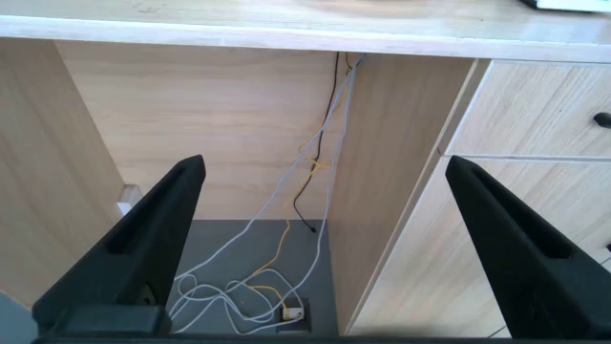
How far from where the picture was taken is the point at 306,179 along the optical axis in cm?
111.9

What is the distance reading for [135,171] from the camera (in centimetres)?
107.0

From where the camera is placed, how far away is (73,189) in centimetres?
81.9

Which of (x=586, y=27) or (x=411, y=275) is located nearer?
(x=586, y=27)

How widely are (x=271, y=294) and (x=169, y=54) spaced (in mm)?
790

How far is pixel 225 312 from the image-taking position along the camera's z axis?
3.463ft

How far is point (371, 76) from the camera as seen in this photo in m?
0.672

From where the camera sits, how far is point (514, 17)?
12.91 inches

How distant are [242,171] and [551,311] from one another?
1.047 m

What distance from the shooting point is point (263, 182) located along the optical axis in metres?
1.128

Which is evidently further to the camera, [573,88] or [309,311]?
[309,311]

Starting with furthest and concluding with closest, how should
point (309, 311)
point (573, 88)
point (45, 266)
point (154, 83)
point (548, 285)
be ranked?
point (309, 311) → point (154, 83) → point (45, 266) → point (573, 88) → point (548, 285)

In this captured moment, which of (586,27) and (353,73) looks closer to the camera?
(586,27)

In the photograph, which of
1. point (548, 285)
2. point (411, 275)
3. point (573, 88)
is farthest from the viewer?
point (411, 275)

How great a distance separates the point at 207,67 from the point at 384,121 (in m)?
0.489

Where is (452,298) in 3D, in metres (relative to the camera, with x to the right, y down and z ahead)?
(0.315, 0.262, 0.703)

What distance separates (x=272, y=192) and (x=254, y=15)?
91.5 centimetres

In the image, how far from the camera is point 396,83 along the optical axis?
21.20 inches

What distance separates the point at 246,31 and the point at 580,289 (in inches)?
9.78

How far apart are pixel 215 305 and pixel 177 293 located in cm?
14.2

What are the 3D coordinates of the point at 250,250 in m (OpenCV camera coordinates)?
(-0.210, 0.268, 1.185)

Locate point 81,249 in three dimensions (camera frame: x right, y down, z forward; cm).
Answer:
(-59.9, 19.0, 85.3)

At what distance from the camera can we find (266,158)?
1.044 m
